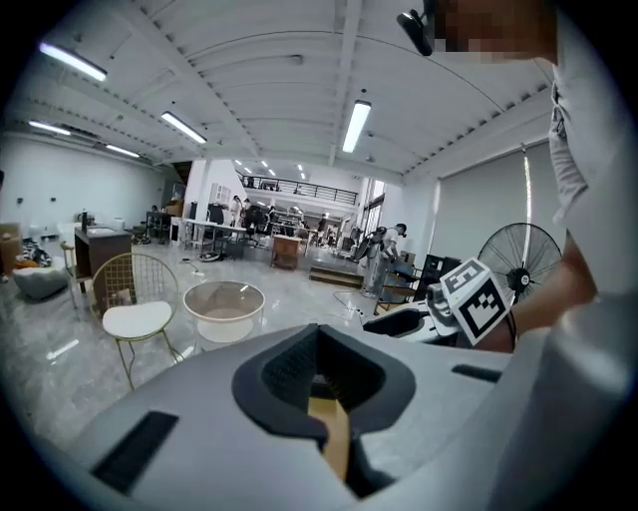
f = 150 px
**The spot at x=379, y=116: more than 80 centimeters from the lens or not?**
Yep.

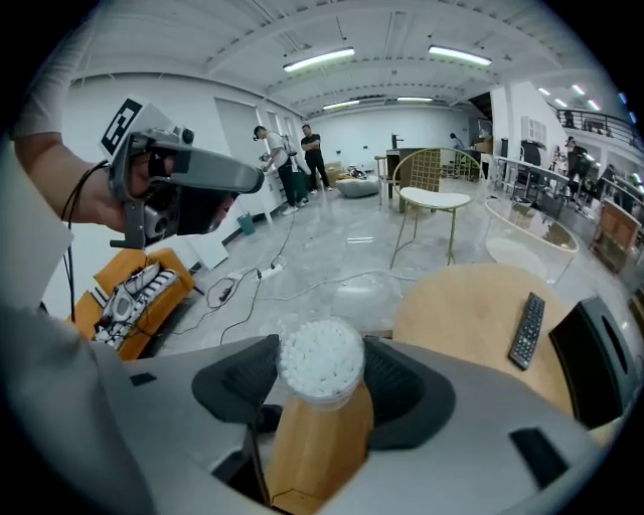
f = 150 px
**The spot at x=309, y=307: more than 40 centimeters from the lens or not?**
Yep.

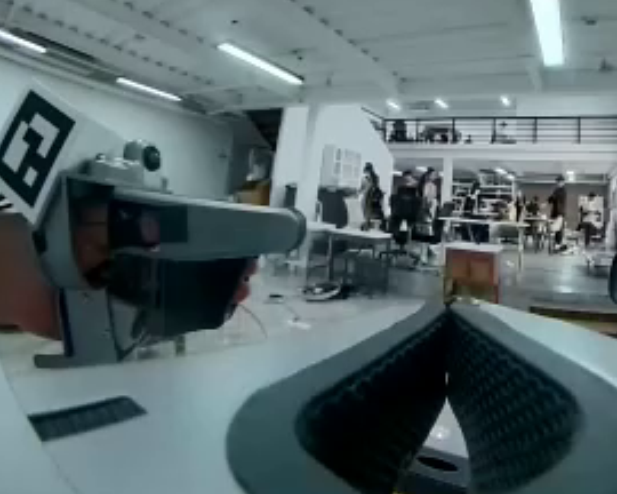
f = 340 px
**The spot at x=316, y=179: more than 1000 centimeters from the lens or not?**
Nope.

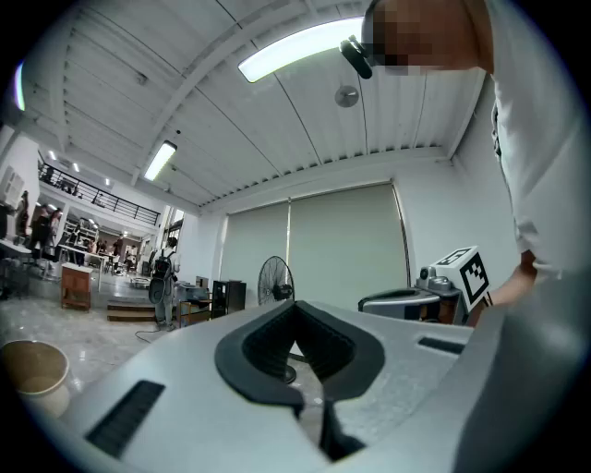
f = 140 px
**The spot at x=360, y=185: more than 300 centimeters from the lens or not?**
Nope.

